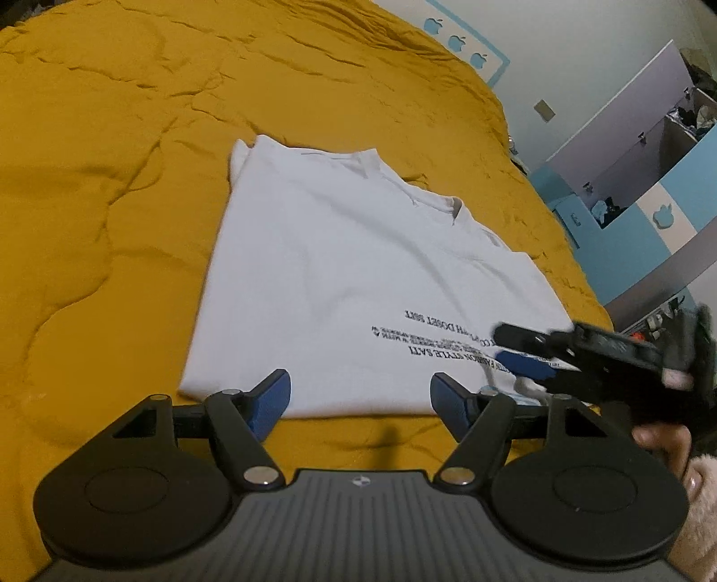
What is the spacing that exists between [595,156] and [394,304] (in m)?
2.083

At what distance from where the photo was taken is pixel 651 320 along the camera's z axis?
142.0 centimetres

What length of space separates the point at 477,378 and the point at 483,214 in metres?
0.404

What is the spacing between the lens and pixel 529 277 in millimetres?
482

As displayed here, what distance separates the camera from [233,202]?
0.242 m

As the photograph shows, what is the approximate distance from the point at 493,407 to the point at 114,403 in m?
0.165

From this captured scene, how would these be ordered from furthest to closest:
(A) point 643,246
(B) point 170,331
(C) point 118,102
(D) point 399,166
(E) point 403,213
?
(A) point 643,246, (D) point 399,166, (E) point 403,213, (C) point 118,102, (B) point 170,331

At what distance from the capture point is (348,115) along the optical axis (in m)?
0.513

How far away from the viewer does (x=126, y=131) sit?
211 mm

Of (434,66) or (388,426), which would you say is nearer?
(388,426)

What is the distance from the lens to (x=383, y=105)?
67.1 cm

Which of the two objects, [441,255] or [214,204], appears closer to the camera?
[214,204]

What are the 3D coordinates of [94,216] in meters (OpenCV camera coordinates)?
(-0.177, -0.058, 0.164)

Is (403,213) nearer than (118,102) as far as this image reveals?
No

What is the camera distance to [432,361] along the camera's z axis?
246 millimetres

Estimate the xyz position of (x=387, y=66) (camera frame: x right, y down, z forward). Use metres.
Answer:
(0.096, -0.946, 1.103)

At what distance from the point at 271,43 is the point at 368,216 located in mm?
616

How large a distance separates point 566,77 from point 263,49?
2.073 metres

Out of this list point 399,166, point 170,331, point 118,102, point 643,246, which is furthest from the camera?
point 643,246

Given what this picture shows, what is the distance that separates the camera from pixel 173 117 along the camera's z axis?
0.866ft

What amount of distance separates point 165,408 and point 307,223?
0.215m

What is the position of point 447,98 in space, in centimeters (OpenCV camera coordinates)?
(38.4, -93.8, 130.2)

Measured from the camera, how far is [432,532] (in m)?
0.049
